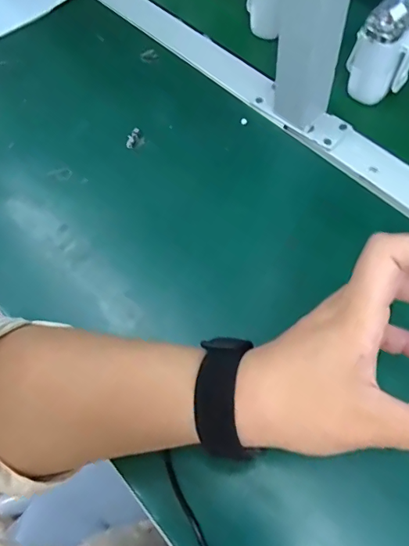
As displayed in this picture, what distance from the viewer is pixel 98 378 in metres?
0.274

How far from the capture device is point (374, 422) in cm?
21.2

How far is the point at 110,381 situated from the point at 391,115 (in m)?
0.980

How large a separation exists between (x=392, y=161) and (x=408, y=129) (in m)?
0.706

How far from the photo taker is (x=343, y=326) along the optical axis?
0.222m

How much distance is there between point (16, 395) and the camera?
275 millimetres

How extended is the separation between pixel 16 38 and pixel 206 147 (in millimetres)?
282

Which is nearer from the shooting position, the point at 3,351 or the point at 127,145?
the point at 3,351

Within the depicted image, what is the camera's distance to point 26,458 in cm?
29.2

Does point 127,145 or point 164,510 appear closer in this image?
point 164,510

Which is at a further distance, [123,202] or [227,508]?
[123,202]

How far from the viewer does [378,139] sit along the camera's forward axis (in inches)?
41.16

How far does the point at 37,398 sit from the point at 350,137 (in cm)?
33.6

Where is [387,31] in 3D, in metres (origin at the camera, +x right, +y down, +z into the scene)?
(0.163, -0.215, 0.379)

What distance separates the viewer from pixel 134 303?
37.5 cm

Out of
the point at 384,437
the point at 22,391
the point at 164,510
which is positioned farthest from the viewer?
the point at 164,510

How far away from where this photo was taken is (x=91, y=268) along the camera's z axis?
0.384m

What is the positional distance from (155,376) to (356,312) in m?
0.121

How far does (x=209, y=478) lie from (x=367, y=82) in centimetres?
36.8

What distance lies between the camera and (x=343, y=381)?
21.6cm

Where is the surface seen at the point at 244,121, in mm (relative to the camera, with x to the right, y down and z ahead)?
(40, -151, 440)

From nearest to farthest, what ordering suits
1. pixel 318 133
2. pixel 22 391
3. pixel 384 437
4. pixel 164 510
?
pixel 384 437 < pixel 22 391 < pixel 164 510 < pixel 318 133

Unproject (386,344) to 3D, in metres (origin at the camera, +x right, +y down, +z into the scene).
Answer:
(0.112, 0.043, 0.286)
